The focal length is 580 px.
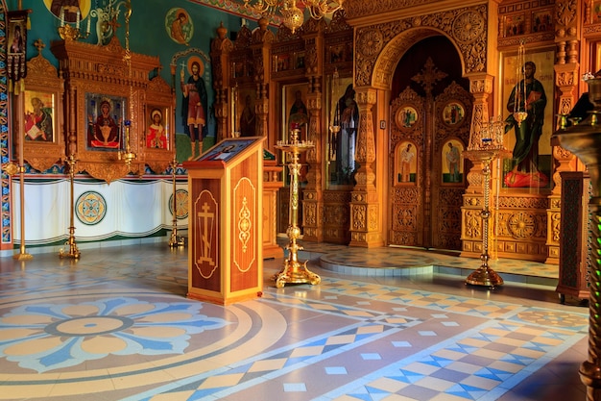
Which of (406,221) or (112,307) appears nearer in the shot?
(112,307)

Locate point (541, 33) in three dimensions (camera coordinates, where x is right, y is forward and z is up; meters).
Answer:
(3.23, 7.80, 2.23)

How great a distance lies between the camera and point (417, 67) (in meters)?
9.33

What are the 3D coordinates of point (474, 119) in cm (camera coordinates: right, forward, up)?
(243, 816, 113)

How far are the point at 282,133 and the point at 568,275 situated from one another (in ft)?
20.5

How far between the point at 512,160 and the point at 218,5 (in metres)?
6.74

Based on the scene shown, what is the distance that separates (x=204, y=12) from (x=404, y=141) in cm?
501

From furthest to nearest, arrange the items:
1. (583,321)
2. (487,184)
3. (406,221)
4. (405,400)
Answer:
(406,221) > (487,184) > (583,321) > (405,400)

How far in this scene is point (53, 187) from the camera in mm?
9336

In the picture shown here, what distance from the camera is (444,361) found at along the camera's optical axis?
3.81 m

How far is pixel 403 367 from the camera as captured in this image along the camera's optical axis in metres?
3.67

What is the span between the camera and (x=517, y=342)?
14.0ft

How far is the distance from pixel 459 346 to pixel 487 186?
2943 mm

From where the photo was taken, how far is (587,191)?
17.9ft

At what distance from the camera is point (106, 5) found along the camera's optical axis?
9961 mm

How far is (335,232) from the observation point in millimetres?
9953

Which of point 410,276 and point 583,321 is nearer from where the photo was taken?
point 583,321

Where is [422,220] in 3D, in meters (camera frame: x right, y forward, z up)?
(1.94, 9.25, -0.32)

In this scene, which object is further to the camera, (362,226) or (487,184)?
(362,226)

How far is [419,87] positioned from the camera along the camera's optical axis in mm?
9305

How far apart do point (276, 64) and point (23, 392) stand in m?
8.42

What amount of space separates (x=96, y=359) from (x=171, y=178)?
7.67 m

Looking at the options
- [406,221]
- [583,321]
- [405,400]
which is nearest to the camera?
[405,400]
